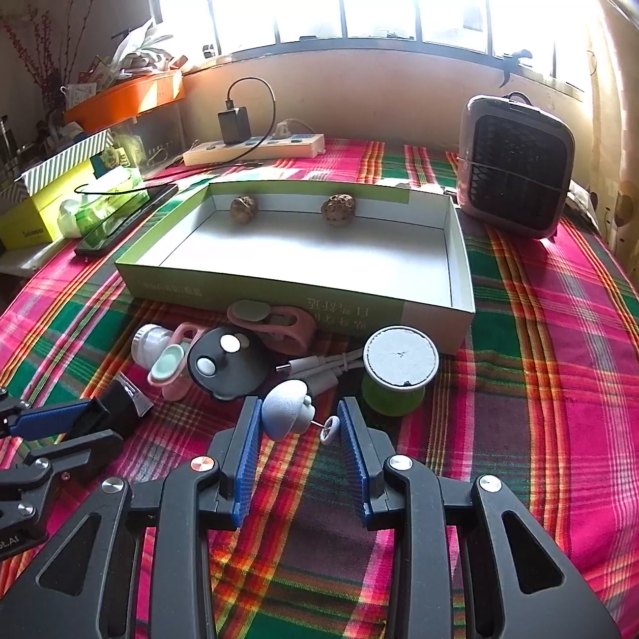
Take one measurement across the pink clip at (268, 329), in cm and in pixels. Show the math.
True size ≈ 2.1 cm
Edge pixels: (264, 343), (275, 307)
Size in the image = √((275 - 264)² + (343 - 307)²) = 38 px
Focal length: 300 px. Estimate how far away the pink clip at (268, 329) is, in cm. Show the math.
Distance = focal length × true size / size in the image = 300 × 2.1 / 38 = 16.6 cm
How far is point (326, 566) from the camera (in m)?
0.096
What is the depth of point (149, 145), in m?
0.500
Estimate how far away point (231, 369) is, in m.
0.150
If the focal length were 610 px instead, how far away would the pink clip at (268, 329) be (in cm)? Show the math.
Distance = focal length × true size / size in the image = 610 × 2.1 / 38 = 33.7 cm
